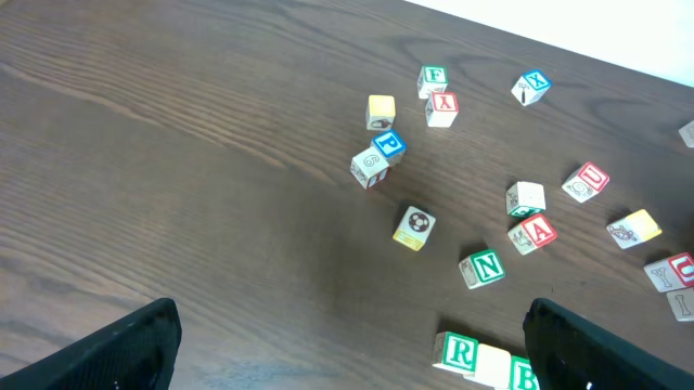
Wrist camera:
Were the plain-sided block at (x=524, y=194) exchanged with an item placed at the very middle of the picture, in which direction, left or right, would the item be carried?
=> Right.
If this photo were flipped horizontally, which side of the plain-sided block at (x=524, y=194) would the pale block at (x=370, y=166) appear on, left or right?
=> Right.
